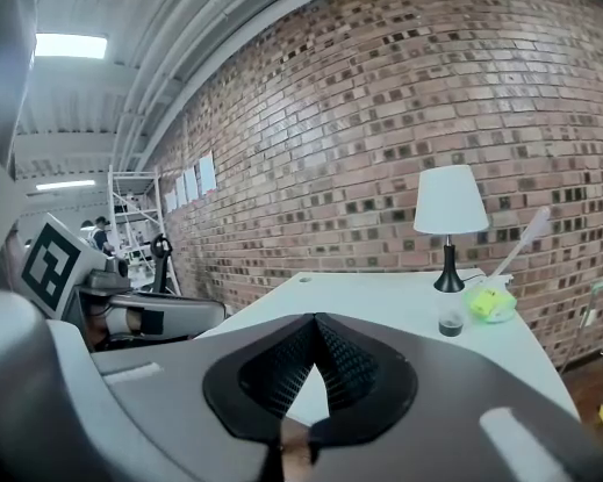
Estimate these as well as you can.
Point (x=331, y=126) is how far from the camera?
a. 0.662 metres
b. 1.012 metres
a

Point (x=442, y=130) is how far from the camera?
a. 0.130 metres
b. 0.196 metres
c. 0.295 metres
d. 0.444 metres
d

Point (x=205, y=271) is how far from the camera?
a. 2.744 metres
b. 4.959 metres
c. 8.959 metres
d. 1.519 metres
d

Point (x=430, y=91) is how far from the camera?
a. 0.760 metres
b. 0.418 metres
b

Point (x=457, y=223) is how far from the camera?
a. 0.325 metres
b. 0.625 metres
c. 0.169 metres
a

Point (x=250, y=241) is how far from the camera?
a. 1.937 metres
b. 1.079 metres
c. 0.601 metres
b

